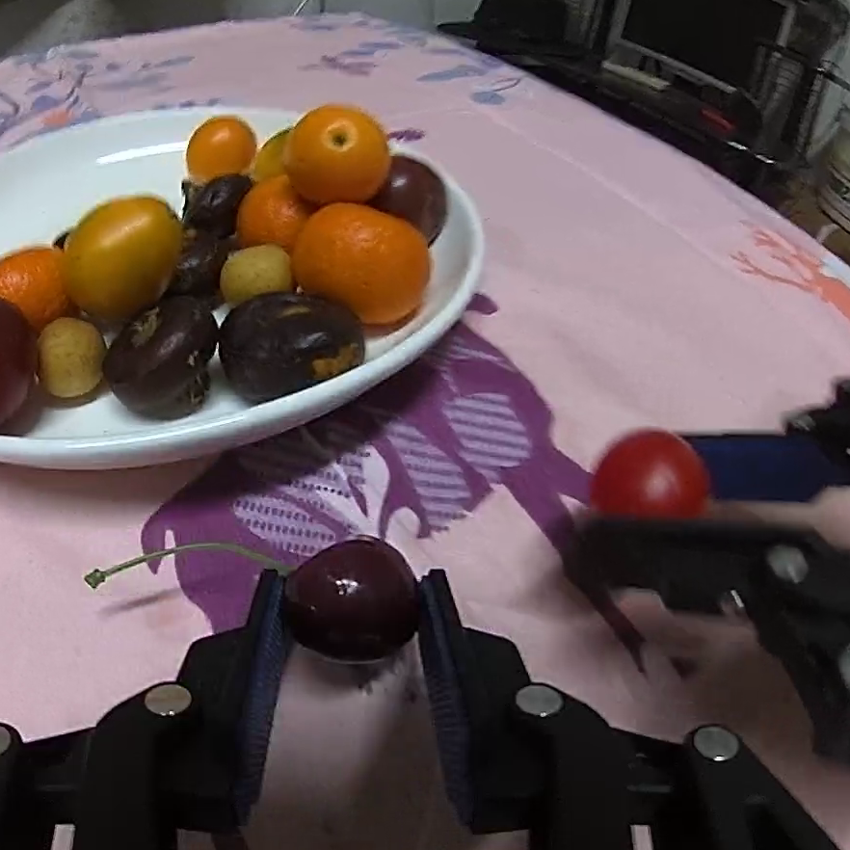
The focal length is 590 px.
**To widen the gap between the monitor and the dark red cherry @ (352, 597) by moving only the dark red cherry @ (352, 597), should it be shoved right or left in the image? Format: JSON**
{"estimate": "left"}

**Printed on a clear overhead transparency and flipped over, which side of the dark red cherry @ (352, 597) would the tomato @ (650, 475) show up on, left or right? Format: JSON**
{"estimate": "left"}

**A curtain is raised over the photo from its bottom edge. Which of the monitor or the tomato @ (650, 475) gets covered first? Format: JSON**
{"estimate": "the tomato"}

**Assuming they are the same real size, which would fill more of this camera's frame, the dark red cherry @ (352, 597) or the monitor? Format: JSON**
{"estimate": "the dark red cherry"}

